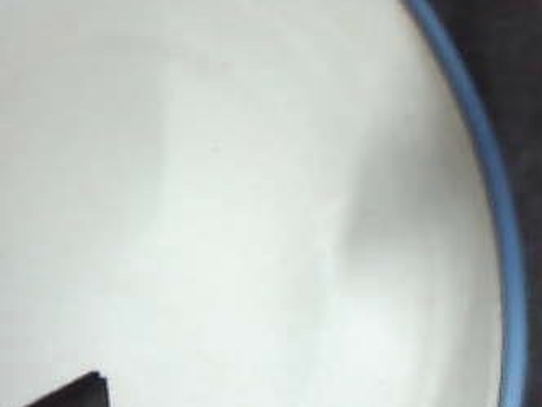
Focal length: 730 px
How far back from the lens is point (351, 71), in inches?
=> That's 6.1 in.
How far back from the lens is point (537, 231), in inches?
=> That's 5.8 in.
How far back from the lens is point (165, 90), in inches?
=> That's 7.3 in.
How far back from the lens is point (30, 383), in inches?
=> That's 8.6 in.
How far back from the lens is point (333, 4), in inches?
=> That's 6.0 in.
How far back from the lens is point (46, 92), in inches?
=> That's 8.1 in.
